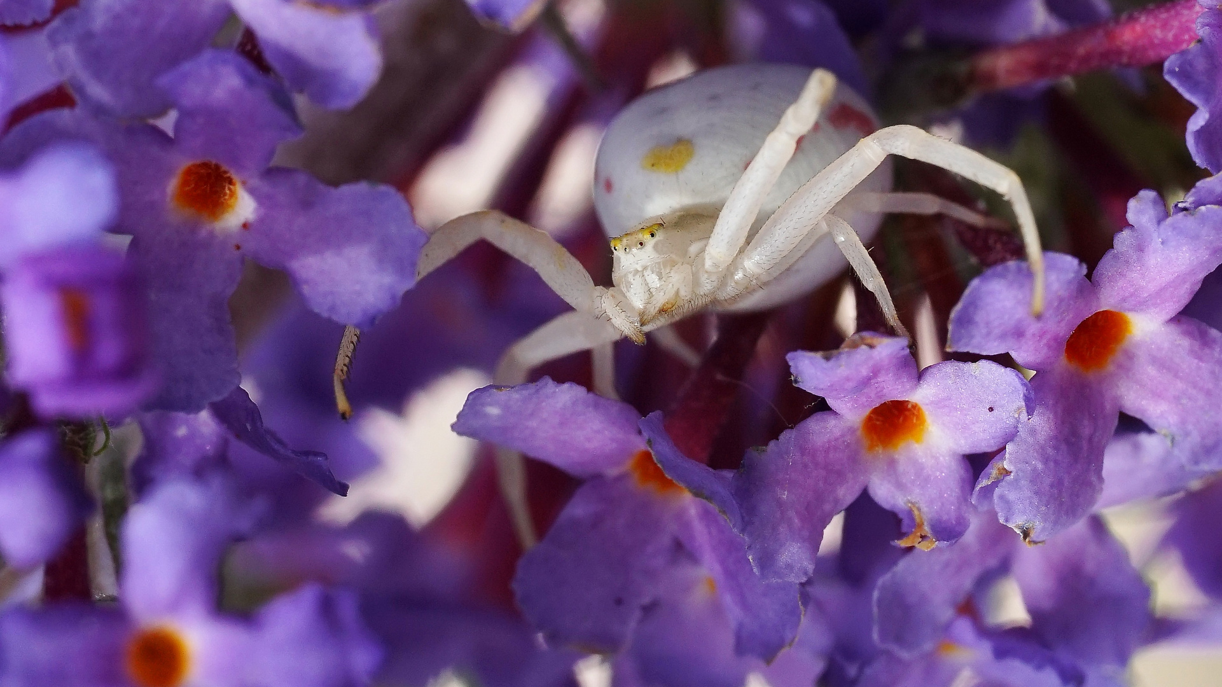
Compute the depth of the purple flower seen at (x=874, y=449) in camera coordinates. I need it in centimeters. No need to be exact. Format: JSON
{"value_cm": 5}
